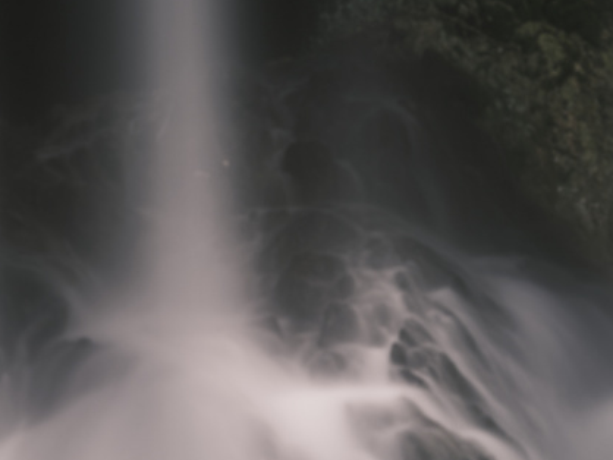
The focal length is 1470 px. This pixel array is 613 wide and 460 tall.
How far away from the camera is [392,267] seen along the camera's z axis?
778cm

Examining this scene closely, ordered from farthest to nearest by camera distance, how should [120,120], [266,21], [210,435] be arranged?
[266,21], [120,120], [210,435]

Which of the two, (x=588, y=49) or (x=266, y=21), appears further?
(x=266, y=21)

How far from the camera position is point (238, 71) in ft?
31.5

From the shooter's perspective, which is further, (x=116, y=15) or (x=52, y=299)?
(x=116, y=15)

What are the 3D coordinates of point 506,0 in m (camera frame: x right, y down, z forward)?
(1.22, -1.41, 9.19)

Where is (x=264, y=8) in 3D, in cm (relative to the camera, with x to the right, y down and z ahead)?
(-32, -169, 1126)

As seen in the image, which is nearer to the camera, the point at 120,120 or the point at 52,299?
the point at 52,299

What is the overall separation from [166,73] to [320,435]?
4.12 meters

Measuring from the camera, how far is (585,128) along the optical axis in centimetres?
880

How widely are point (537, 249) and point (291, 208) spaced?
1.43m

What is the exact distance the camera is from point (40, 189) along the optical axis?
8.96 meters

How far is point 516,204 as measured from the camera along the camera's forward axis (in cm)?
872

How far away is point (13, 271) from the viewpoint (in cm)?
796

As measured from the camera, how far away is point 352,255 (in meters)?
7.91

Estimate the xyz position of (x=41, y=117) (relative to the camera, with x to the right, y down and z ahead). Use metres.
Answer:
(-1.77, -0.75, 9.77)

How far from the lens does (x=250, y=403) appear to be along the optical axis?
22.1 ft

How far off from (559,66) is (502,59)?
0.34 m

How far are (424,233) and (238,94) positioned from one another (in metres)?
1.63

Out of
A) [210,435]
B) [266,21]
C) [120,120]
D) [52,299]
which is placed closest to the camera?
[210,435]

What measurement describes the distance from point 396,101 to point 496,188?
2.65 ft

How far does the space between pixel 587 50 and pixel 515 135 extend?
751 millimetres

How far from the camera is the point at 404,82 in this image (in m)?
9.06
